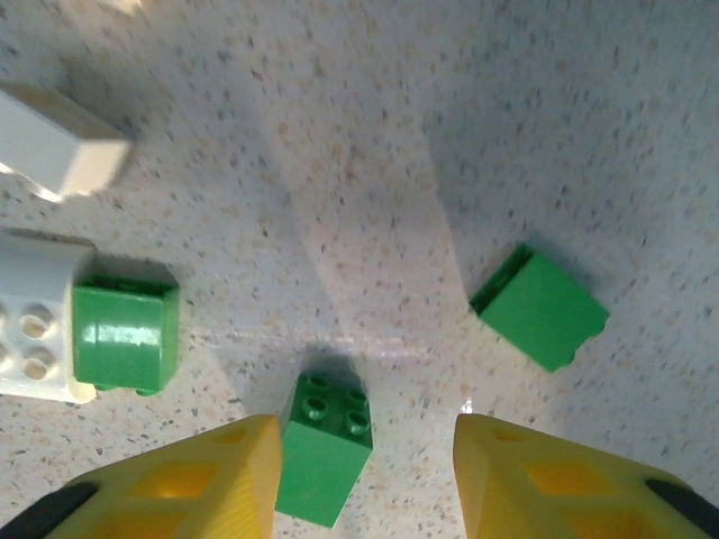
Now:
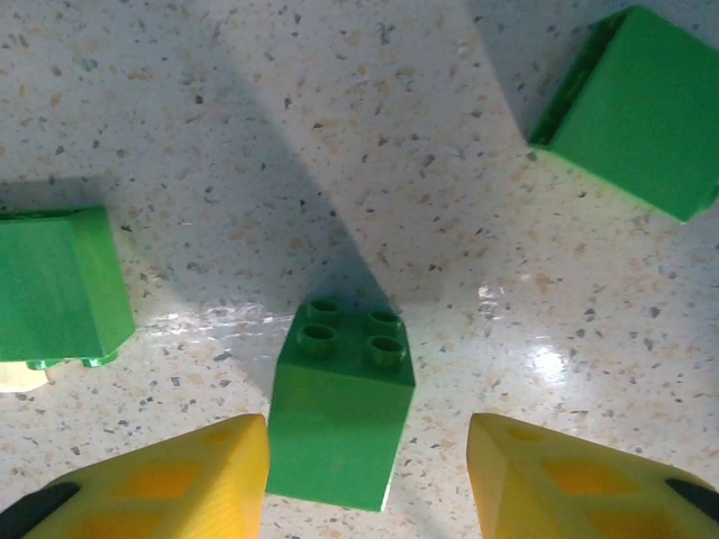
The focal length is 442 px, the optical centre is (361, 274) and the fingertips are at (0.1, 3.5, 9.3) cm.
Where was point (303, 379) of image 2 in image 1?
[302, 433]
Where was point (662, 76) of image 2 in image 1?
[549, 291]
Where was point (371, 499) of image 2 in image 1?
[328, 519]
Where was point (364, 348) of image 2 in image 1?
[343, 418]
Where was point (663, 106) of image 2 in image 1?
[548, 307]
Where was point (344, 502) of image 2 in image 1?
[311, 519]
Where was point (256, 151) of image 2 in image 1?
[295, 272]
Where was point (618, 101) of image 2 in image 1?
[523, 300]
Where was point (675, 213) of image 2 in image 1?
[546, 367]
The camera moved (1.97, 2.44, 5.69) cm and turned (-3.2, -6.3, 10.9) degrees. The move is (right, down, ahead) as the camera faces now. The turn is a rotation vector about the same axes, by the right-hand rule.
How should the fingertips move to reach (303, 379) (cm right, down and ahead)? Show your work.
Match in image 1: (302, 433)
Lens distortion: small
Corrected for the turn = (302, 433) rotated by (3.2, 6.3, -10.9) degrees = (379, 409)
Disparity in x = 379 - 303 = 76 px
Pixels from centre = 379 - 361 = 18 px
Depth = (focal length × move right - pixels from centre × move ahead) / disparity = (442 × 1.97 - 18 × 5.69) / 76 = (870.74 - 102.42) / 76 = 768.32 / 76 = 10.1 cm
Right of the camera = (x - centre x) × depth / focal length = (303 - 361) × 10.1 / 442 = -1.3 cm
Down from the camera = (y - centre y) × depth / focal length = (379 - 274) × 10.1 / 442 = 2.4 cm
Offset = (right, down, depth) - fingertips = (-1.3, 2.4, 10.1) - (0.1, 3.5, 9.3) = (-1.4, -1.1, 0.8) cm
Would the fingertips close on that exact spot? maybe
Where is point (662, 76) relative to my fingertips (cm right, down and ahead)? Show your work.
Match in image 1: (549, 291)
Lens distortion: small
Corrected for the turn = (549, 291) rotated by (3.2, 6.3, -10.9) degrees = (607, 224)
Disparity in y = 224 - 76 = 148 px
Pixels from centre = 224 - 274 = -50 px
Depth = (focal length × move down - pixels from centre × move ahead) / disparity = (442 × 2.44 - (-50) × 5.69) / 148 = (1078.48 - (-284.5)) / 148 = 1362.98 / 148 = 9.2 cm
Right of the camera ≈ 6.4 cm
Down from the camera ≈ -4.2 cm
Offset = (right, down, depth) - fingertips = (6.4, -4.2, 9.2) - (0.1, 3.5, 9.3) = (6.3, -7.7, -0.1) cm
Would the fingertips close on that exact spot? no
